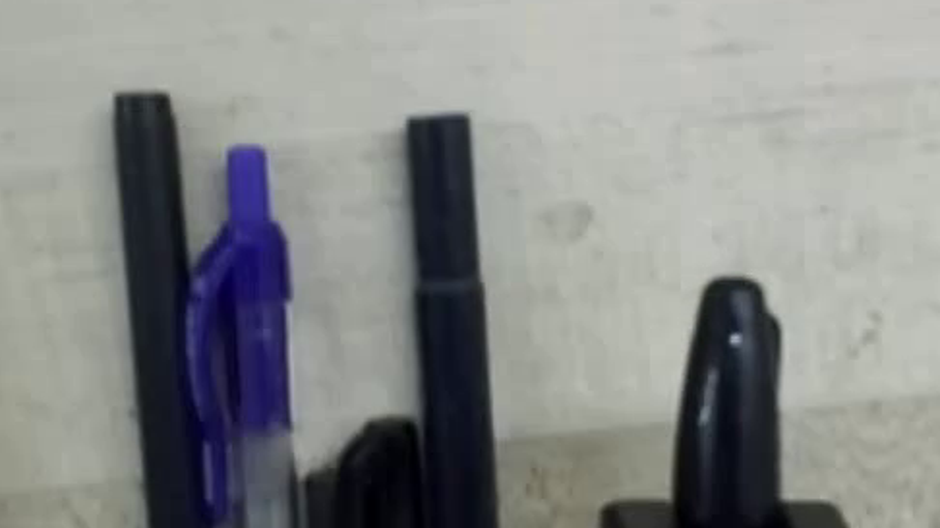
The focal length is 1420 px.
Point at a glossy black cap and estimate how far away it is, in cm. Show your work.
Position in the image: (726, 407)
Opposite edges: (679, 427), (778, 427)
Apparent size = 778 − 679 = 99 px
Physical size ≈ 1.1 cm
Depth = focal length × physical size / apparent size = 1420 × 1.1 / 99 = 15.8 cm
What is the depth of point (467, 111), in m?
0.200
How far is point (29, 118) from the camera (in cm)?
19.8
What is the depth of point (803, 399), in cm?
21.1
